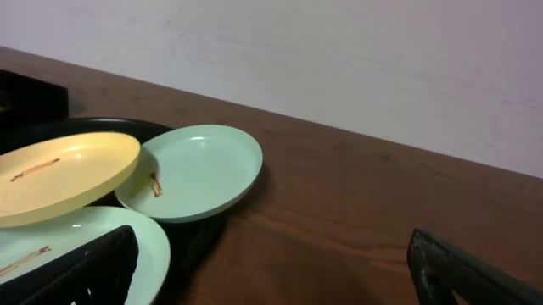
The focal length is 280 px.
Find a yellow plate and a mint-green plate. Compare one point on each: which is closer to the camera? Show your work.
Yellow plate: at (59, 173), depth ≈ 33.9 cm
Mint-green plate: at (200, 159), depth ≈ 38.9 cm
Comparison: 33.9 < 38.9
Closer to the camera: yellow plate
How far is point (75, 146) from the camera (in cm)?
37.2
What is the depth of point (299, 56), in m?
0.56
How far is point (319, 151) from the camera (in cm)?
49.5
